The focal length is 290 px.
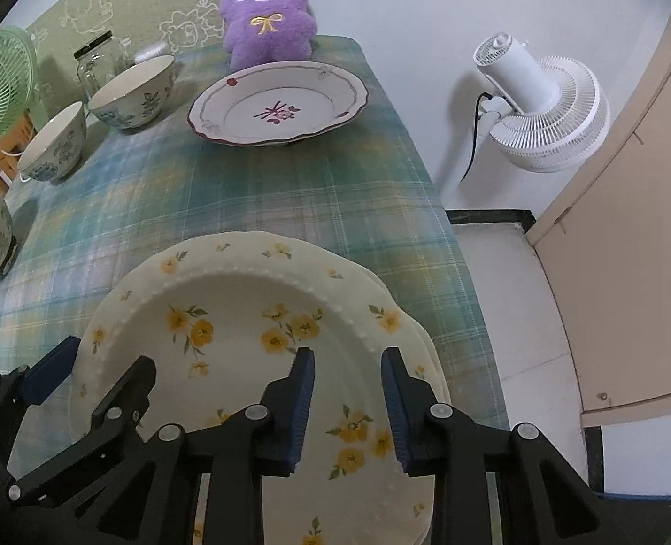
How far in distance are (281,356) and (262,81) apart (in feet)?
1.023

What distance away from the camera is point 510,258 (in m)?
1.061

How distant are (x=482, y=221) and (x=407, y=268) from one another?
1113 mm

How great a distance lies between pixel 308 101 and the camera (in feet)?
0.908

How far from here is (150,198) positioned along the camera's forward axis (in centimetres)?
22.2

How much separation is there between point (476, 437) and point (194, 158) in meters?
0.298

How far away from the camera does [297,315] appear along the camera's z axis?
0.135 meters

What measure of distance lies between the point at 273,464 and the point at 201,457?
20 mm

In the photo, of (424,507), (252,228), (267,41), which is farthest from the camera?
(267,41)

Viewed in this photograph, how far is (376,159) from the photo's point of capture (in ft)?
0.796

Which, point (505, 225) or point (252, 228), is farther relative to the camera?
point (505, 225)

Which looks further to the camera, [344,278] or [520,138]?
[520,138]

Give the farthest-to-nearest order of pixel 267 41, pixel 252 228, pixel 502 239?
pixel 502 239 → pixel 267 41 → pixel 252 228

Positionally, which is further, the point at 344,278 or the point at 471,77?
the point at 471,77

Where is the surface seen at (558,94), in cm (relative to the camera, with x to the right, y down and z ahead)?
(40.0, -33.3, 33.3)

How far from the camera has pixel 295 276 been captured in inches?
5.20

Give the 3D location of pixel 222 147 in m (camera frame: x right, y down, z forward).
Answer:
(-0.111, -0.122, 0.249)

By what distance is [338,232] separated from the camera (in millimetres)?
206

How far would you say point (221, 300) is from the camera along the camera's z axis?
13.8cm

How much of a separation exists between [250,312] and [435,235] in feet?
0.472

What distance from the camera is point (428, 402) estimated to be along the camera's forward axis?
82 mm

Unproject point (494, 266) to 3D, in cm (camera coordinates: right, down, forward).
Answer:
(64.0, -2.7, 104.2)

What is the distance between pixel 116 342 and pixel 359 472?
0.479 ft
